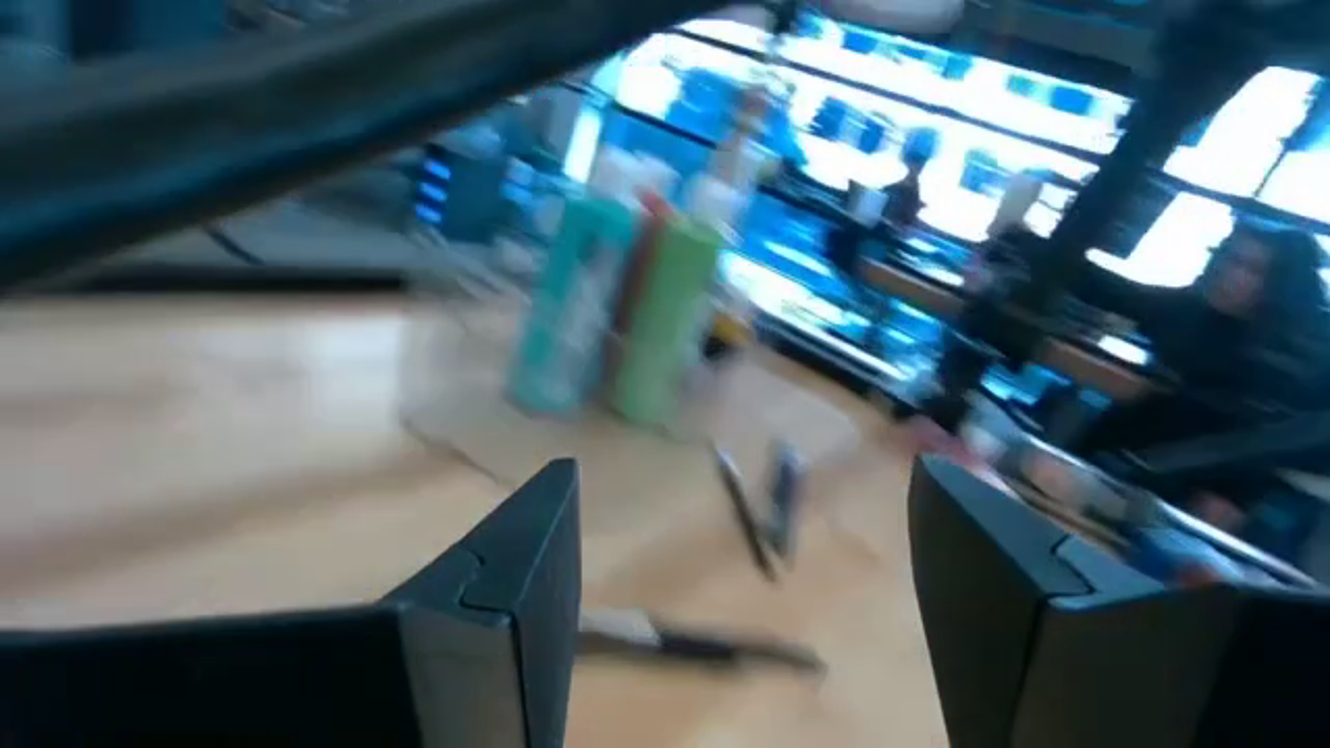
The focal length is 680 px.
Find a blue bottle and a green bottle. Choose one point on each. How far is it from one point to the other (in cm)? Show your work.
Blue bottle: at (555, 360), depth ≈ 42.6 cm
Green bottle: at (672, 312), depth ≈ 44.2 cm
Difference in the image plane ≈ 8.0 cm
Depth difference = 44.2 - 42.6 = 1.6 cm
Total distance = sqrt(difference in the image plane^2 + depth difference^2) = sqrt(8.0^2 + 1.6^2) = 8.2 cm
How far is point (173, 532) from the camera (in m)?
0.252
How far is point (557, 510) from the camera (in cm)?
8.6
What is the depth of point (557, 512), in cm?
8.5
